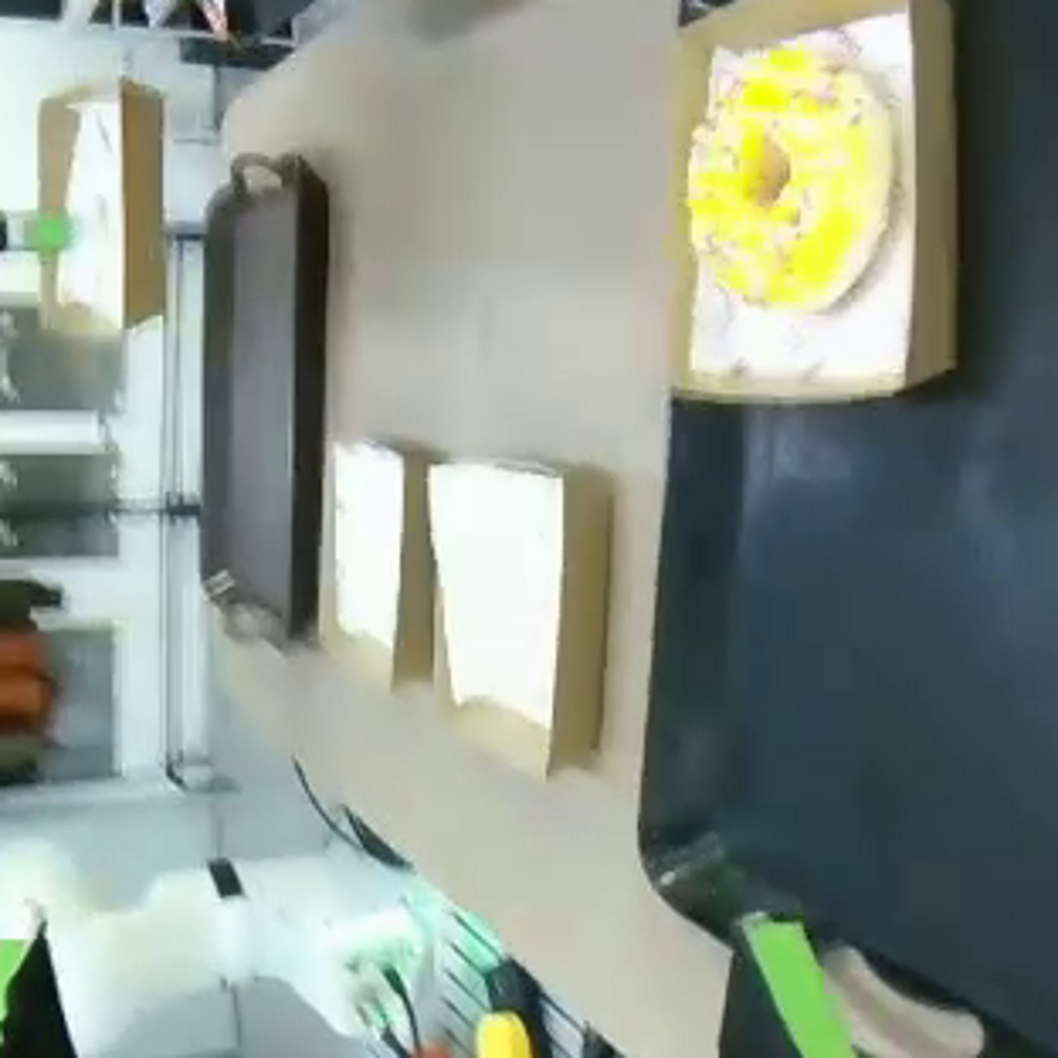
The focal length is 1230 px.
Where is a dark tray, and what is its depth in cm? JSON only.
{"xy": [245, 554], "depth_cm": 113.4}
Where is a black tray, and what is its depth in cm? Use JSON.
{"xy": [998, 622], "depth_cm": 35.4}
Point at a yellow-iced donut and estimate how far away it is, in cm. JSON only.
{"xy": [795, 144], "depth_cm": 37.5}
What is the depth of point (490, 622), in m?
0.657
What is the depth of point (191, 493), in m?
4.636
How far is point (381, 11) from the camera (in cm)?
79.2
